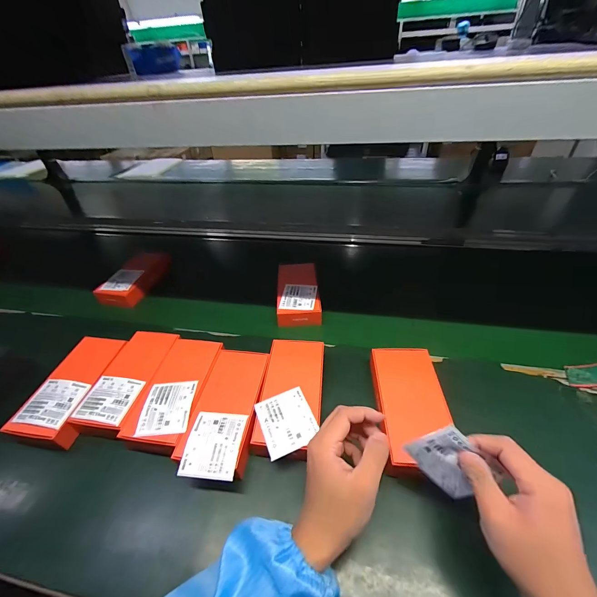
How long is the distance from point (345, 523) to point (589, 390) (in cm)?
47.6

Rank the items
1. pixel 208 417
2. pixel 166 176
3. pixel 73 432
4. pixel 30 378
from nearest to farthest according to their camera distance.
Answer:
pixel 208 417 → pixel 73 432 → pixel 30 378 → pixel 166 176

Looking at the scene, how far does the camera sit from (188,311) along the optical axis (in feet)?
4.553

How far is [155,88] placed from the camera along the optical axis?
33.3cm

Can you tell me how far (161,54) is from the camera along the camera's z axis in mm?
1128

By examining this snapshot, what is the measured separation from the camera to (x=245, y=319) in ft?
5.961

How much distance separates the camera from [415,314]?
33.03 inches

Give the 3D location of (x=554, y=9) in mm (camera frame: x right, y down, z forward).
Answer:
(797, -899, 907)

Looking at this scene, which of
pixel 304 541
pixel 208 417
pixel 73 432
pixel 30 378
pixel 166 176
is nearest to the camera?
pixel 304 541

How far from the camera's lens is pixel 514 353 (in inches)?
27.81

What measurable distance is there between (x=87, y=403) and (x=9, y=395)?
10.74 inches

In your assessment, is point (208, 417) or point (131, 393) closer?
point (208, 417)

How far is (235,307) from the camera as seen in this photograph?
1.714 metres

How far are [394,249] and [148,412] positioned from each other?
0.718 metres

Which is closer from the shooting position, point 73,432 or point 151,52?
point 73,432

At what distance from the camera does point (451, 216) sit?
1.238m

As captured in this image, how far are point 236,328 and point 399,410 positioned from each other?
144.7 cm

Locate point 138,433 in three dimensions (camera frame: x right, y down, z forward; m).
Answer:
(-0.227, 0.192, 0.415)

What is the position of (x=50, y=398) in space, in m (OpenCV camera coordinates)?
(-0.413, 0.167, 0.485)

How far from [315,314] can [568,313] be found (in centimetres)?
55.6

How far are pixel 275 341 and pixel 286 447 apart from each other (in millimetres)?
180

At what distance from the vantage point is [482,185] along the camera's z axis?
1.213 metres

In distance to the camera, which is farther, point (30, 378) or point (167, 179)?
point (167, 179)
